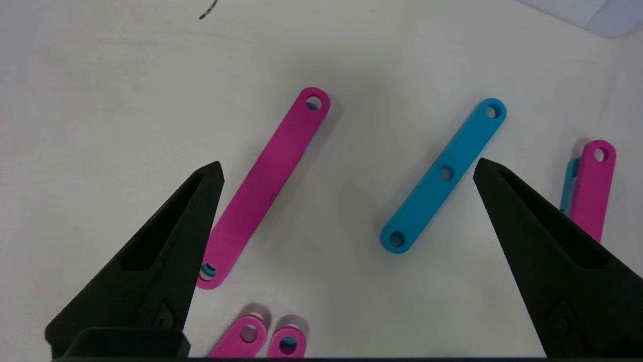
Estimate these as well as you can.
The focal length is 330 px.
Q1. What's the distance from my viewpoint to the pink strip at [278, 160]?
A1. 19 centimeters

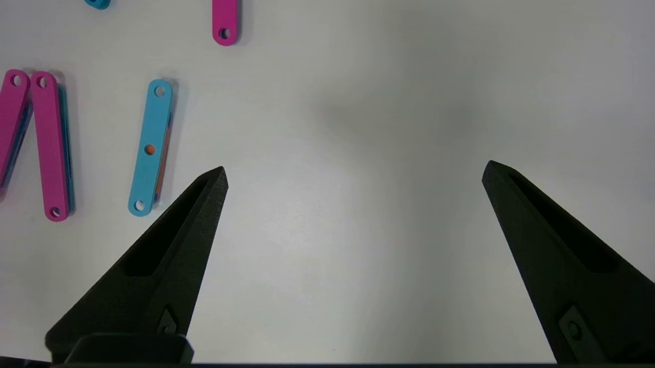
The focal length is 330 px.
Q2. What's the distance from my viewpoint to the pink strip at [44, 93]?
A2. 28 centimeters

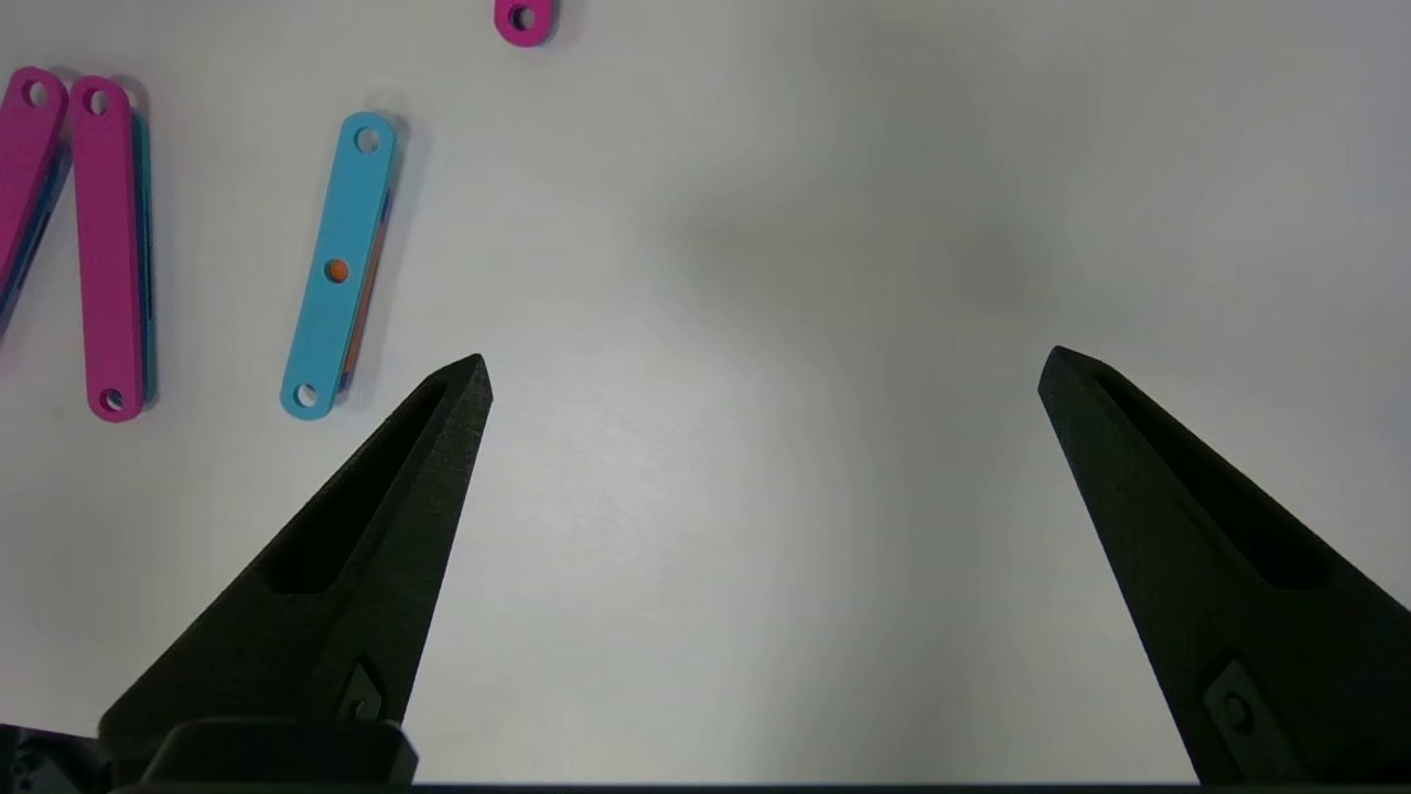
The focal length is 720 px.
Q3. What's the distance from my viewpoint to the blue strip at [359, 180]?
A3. 27 centimeters

